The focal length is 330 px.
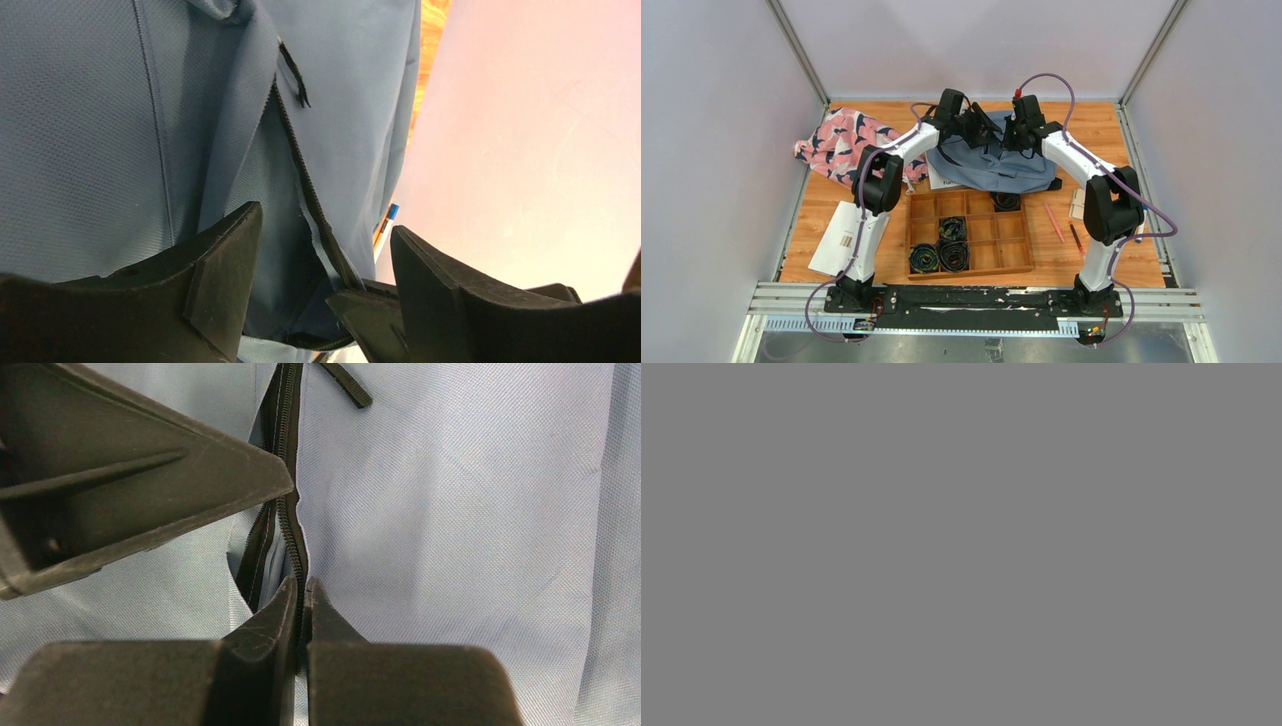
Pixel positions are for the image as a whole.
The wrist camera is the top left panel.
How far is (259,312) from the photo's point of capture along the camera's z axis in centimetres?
18.8

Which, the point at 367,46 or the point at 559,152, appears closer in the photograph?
the point at 367,46

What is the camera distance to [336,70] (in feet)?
0.643

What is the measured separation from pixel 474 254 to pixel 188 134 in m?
0.660

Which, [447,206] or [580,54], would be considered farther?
[447,206]

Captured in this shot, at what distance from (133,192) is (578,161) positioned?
2.094ft

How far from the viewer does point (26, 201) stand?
3.51 inches

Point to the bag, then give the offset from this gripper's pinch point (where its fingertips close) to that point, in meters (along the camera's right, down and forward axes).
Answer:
[90,114], offset (-0.072, -0.040, -0.050)

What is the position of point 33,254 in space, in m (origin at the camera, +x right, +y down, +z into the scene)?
(-0.086, 0.020, 0.094)

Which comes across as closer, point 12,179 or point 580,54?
point 12,179

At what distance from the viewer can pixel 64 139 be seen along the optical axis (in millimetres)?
95

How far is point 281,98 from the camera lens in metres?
0.155

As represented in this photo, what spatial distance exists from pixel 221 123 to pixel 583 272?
0.681m

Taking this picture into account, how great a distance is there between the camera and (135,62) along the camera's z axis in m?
0.107

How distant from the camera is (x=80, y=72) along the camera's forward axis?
9.4 cm

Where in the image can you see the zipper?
(309, 187)

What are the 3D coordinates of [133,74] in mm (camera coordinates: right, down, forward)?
(-64, -37, 108)

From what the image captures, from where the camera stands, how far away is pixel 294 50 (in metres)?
0.168

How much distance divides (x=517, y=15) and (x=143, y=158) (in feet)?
2.015
